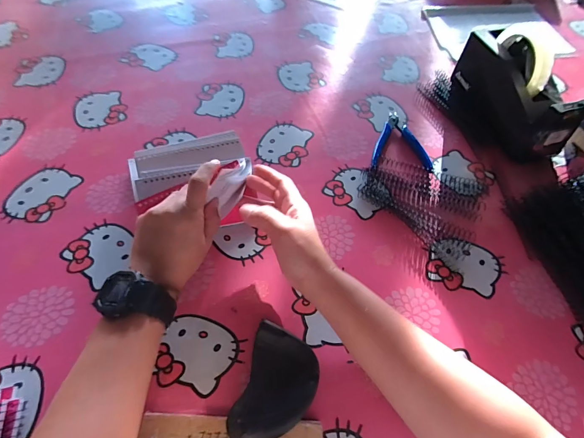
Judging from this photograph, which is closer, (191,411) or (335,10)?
(191,411)

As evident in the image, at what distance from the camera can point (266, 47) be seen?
0.623 m

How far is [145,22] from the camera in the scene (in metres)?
0.660

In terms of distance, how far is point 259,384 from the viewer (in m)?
0.301

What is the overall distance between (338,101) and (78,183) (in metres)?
0.395

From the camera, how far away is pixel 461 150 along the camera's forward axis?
0.487 m

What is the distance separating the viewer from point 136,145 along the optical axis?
0.488 meters

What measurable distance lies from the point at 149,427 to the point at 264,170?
10.44 inches

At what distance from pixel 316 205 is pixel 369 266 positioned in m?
0.106

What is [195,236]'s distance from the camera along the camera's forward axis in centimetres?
33.5

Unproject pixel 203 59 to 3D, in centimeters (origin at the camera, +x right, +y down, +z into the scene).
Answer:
(-15.4, -27.9, 59.9)

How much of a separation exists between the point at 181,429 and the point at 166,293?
0.391 ft

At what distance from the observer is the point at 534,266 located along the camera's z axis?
1.268 feet

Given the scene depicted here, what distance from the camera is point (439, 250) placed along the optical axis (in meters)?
0.394

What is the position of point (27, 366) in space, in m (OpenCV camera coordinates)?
(-0.254, 0.142, 0.331)

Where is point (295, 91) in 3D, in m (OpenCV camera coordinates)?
(0.007, -0.212, 0.556)

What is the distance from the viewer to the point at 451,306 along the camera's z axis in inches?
14.23

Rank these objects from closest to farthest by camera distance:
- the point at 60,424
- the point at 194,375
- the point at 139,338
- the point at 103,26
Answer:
1. the point at 60,424
2. the point at 139,338
3. the point at 194,375
4. the point at 103,26

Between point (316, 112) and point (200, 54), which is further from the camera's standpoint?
point (200, 54)

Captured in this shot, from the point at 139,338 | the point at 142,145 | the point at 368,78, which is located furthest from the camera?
the point at 368,78

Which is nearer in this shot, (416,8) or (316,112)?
(316,112)

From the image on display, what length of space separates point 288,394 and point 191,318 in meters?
0.130

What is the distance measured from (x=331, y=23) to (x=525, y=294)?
601 mm
